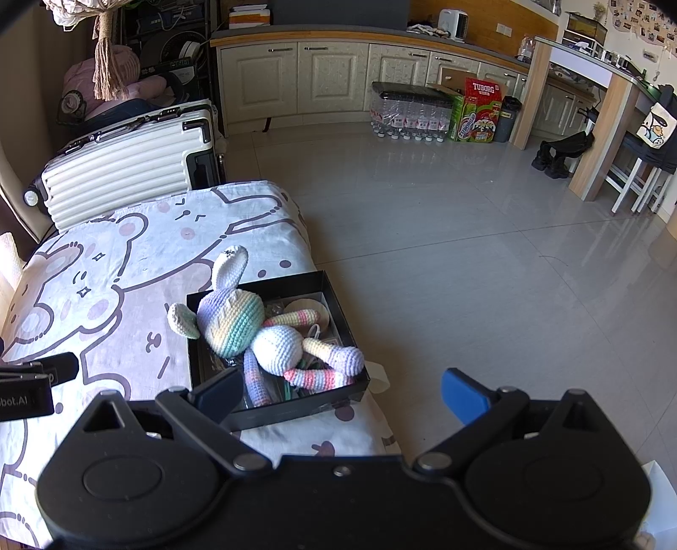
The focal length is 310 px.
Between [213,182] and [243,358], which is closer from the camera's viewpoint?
[243,358]

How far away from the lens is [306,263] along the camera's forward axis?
510 mm

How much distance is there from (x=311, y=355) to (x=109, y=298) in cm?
35.1

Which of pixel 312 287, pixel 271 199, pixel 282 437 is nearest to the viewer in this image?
pixel 282 437

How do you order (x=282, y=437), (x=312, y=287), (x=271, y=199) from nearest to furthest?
(x=282, y=437) < (x=312, y=287) < (x=271, y=199)

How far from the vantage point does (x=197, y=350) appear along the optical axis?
0.355 m

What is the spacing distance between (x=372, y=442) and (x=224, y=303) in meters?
0.230

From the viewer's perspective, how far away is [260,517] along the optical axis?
0.041 metres

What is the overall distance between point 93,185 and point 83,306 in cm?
36.2

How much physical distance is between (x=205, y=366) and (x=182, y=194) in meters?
0.451

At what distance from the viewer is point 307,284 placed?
432mm

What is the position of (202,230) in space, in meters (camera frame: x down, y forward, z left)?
(-0.122, 0.538, 0.265)

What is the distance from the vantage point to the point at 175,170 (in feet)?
1.957

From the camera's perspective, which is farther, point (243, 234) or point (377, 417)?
point (243, 234)

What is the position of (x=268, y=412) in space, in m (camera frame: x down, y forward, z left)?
(0.119, 0.299, 0.077)

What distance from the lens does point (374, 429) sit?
13.45 inches

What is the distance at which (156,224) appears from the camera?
537 mm

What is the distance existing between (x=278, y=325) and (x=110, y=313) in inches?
11.17

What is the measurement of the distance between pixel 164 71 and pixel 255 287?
3.386ft

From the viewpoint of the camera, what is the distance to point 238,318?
0.330 metres

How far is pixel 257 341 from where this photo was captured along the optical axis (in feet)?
1.102

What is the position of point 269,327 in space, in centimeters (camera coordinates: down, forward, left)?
(3.6, 34.4, 8.2)

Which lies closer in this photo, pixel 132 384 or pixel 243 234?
pixel 132 384
